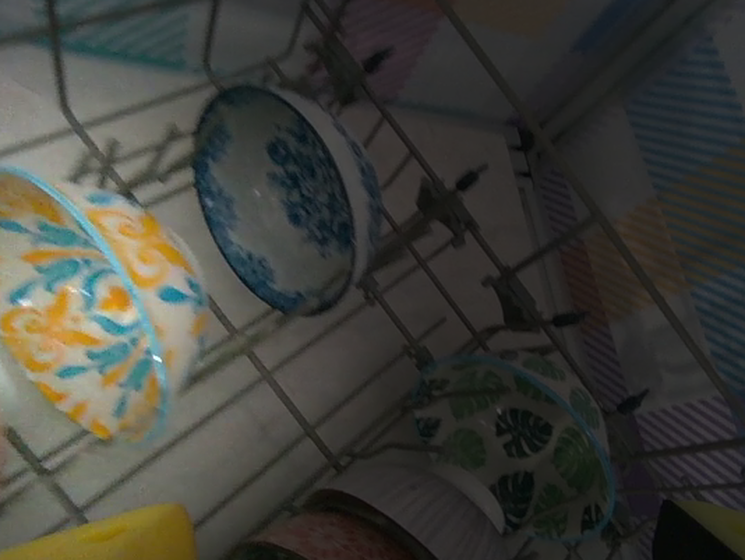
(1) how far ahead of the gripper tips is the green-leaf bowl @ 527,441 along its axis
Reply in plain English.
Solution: 207 mm along the approach axis.
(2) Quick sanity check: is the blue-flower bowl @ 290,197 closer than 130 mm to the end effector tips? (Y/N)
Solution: N
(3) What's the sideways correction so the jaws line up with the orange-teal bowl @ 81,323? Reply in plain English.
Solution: From here, 166 mm to the left.
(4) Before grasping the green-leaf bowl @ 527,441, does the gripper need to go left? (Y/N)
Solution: N
